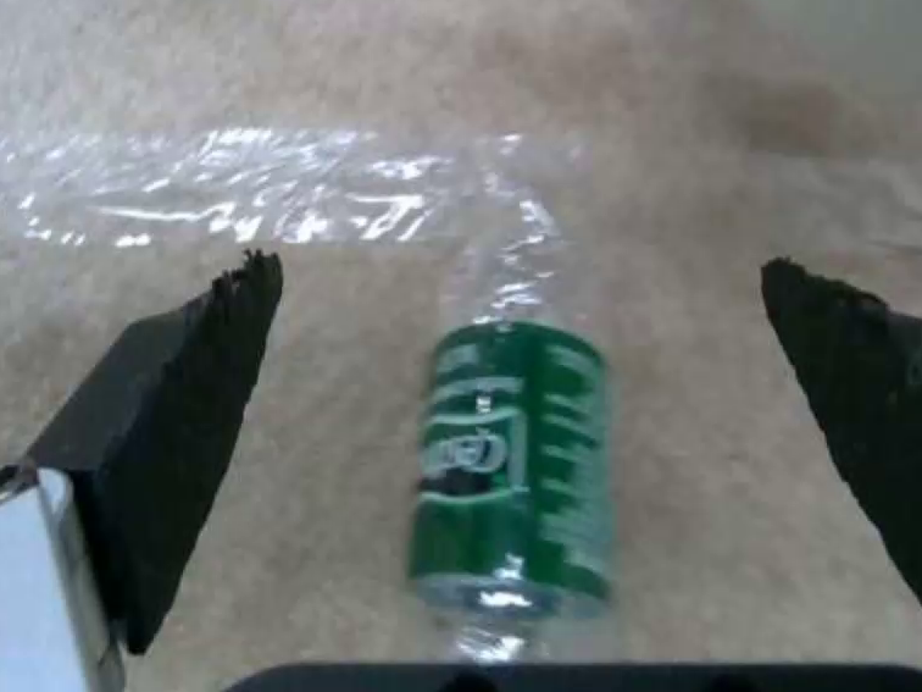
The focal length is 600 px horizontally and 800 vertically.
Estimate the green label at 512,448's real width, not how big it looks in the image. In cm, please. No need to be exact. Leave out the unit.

5

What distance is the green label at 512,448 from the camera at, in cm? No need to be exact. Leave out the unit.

16

